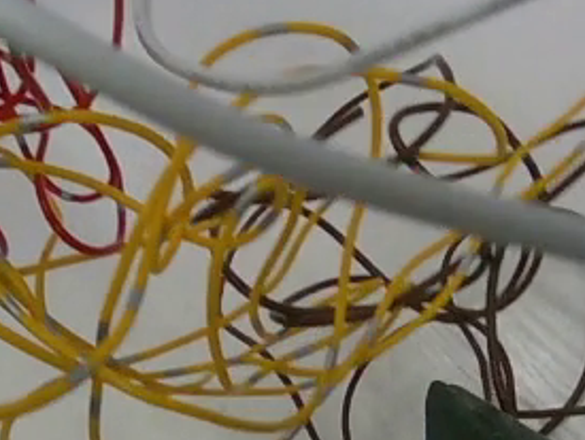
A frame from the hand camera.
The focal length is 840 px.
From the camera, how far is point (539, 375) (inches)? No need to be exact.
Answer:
8 in
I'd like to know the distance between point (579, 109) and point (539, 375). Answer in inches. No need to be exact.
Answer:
3 in
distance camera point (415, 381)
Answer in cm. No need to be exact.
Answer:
22 cm
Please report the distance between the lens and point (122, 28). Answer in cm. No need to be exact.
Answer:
39 cm
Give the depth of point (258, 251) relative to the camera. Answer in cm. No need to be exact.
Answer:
27 cm
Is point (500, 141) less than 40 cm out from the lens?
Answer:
yes
